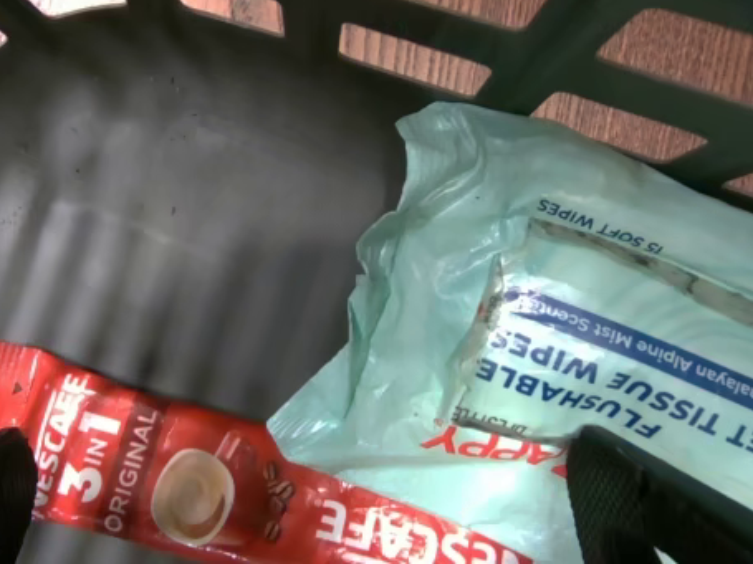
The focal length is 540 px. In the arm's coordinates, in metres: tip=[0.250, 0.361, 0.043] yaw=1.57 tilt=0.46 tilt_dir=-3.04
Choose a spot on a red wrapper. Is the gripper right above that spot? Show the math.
Red wrapper: at (167, 475)
Where the gripper would land: (300, 446)
Error right in the picture ~ -0.030 m
Error up in the picture ~ -0.012 m
Picture right, in the arm's axes = (cos(yaw), sin(yaw)) = (cos(1.57), sin(1.57)) = (0.001, 1.000)
Picture up, in the arm's axes = (-sin(yaw), cos(yaw)) = (-1.000, 0.001)
Move = error right * picture right + error up * picture up = -0.030 * (0.001, 1.000) + (-0.012) * (-1.000, 0.001) = (0.012, -0.030) m
Goal = tip + move = (0.250, 0.361) + (0.012, -0.030) = (0.262, 0.331) m
Distance to move = sqrt(0.012**2 + (-0.030)**2) = 0.032 m
Lined up (within 0.02 m)? 0.032 >= 0.02, so no
